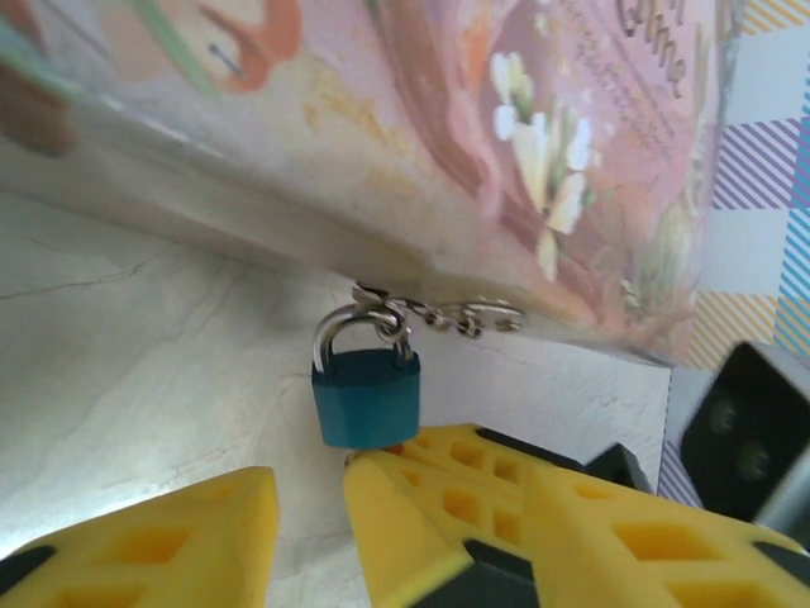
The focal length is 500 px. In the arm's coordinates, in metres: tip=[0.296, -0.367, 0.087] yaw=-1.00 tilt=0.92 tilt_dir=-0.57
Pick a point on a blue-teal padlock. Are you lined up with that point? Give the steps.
Blue-teal padlock: pixel (367, 389)
Spot straight below the gripper: (213, 417)
Offset right in the picture: about 0.011 m
Offset up in the picture: about 0.015 m
Picture right, in the arm's axes = (cos(yaw), sin(yaw)) = (cos(-1.00), sin(-1.00)) = (0.540, -0.841)
Picture up, in the arm's axes = (-sin(yaw), cos(yaw)) = (0.841, 0.540)
Move = offset right * picture right + offset up * picture up = 0.011 * (0.540, -0.841) + 0.015 * (0.841, 0.540) = (0.019, -0.001) m
Goal = tip + move = (0.296, -0.367) + (0.019, -0.001) = (0.315, -0.368) m
Length of the move = sqrt(0.019^2 + (-0.001)^2) = 0.019 m
Lined up (within 0.02 m)? 0.019 < 0.02, so yes
